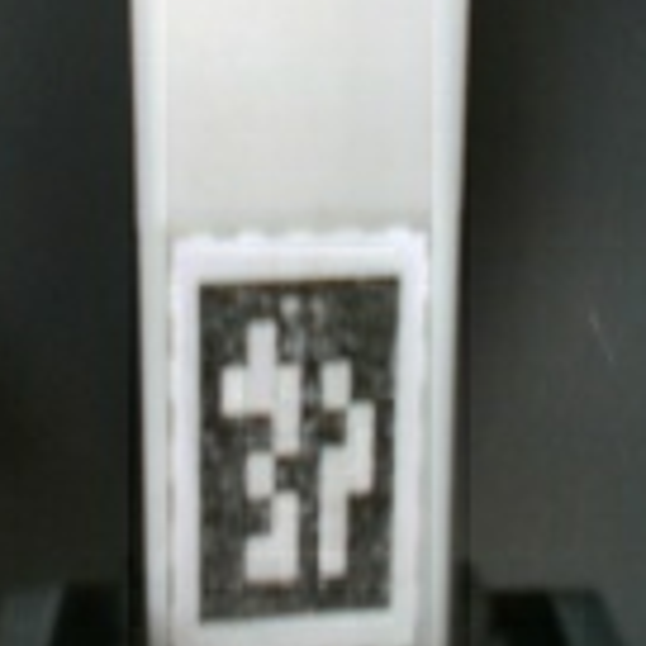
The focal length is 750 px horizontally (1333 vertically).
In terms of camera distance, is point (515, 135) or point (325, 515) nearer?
point (325, 515)

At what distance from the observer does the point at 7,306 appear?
94mm

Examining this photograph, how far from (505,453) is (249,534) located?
0.050m

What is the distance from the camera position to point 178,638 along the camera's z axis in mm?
75

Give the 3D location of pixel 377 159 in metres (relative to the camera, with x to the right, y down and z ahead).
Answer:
(0.005, -0.009, 0.071)

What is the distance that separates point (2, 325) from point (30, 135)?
0.048 feet

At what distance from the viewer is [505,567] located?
11.5cm

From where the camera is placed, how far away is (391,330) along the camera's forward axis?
0.242 ft

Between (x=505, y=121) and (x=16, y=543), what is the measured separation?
0.074 meters

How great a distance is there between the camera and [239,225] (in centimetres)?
6.9

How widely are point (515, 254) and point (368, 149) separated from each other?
0.140 ft

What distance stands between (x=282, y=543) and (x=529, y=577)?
5.4 centimetres

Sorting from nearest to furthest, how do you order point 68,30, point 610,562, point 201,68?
1. point 201,68
2. point 68,30
3. point 610,562

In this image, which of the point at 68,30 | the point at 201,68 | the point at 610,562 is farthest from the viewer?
the point at 610,562

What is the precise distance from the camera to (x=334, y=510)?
2.98 inches

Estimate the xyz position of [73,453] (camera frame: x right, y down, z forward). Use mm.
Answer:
(-33, 10, 99)

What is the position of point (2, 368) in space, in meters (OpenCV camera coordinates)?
(-0.042, 0.003, 0.095)

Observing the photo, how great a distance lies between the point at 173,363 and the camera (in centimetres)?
7.0

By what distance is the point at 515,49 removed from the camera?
102 mm

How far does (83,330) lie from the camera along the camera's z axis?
0.097 metres

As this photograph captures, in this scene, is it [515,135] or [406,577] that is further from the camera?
[515,135]

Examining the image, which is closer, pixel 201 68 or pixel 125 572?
pixel 201 68

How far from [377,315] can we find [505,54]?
4.0 cm
